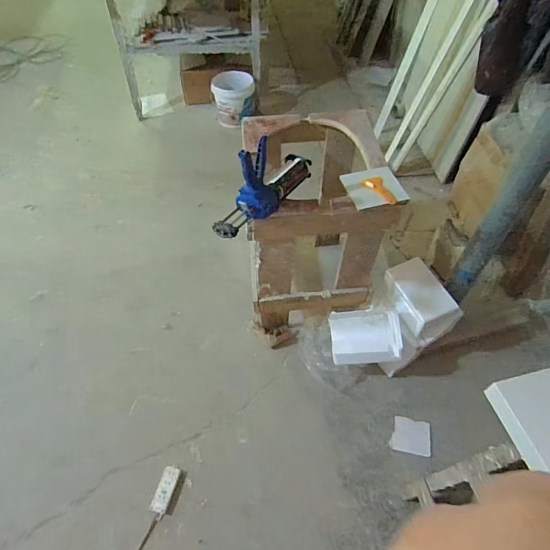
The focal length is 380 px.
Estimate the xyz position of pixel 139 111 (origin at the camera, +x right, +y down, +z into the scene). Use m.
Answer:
(-0.833, -1.006, 2.371)

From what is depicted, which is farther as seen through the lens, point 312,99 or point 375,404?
point 312,99

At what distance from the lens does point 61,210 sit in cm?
199.5

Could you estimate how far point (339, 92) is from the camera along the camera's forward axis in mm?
2529

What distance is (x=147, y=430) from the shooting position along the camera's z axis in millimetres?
1336

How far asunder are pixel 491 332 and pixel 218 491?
1.182 m

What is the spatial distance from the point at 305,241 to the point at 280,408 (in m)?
0.831

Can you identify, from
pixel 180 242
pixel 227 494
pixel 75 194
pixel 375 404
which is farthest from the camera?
pixel 75 194

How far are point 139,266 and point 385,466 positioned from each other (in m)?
1.323

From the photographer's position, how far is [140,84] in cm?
255.6

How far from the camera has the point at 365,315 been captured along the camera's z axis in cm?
138.9

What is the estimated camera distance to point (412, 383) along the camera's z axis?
4.641 feet

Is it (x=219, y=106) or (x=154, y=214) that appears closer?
(x=154, y=214)

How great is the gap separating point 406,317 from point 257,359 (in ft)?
1.897

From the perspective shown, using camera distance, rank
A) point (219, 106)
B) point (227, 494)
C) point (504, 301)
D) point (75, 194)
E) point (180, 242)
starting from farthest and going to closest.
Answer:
point (219, 106) > point (75, 194) > point (180, 242) > point (504, 301) > point (227, 494)

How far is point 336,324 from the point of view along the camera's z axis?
4.556ft

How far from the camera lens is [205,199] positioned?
2.011 metres

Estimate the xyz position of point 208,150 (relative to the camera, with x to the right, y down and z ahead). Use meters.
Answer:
(-0.388, -0.719, 2.232)

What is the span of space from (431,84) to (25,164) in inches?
86.42

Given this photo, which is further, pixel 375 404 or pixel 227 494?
pixel 375 404

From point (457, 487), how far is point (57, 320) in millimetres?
1562

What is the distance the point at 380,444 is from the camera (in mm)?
1300

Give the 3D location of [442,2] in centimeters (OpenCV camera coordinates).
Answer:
(78.1, -127.1, 179.7)
